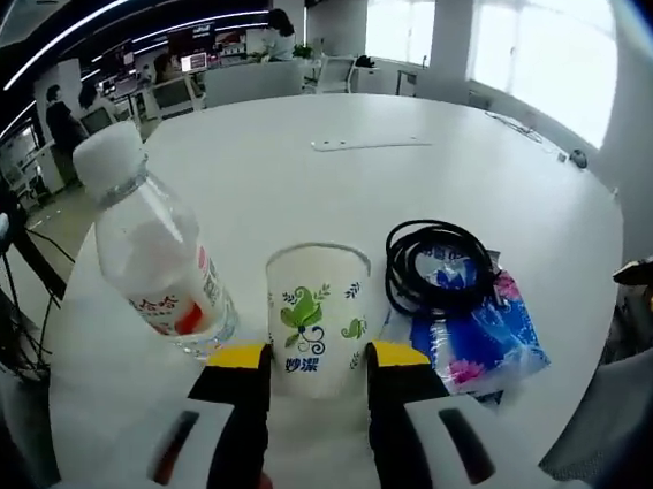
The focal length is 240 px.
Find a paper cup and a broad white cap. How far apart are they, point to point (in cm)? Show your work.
Paper cup: pixel (318, 280), depth ~ 11.5 cm
Broad white cap: pixel (121, 162), depth ~ 6.5 cm
Difference in the image plane ~ 8.7 cm
Depth difference = 11.5 - 6.5 = 5.0 cm
Straight-line distance = sqrt(difference in the image plane**2 + depth difference**2) = sqrt(8.7**2 + 5.0**2) = 10.0 cm
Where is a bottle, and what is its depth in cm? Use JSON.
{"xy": [154, 258], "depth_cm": 8.7}
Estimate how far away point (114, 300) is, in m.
0.194
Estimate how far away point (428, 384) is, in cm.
7.0
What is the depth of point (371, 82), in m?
2.877
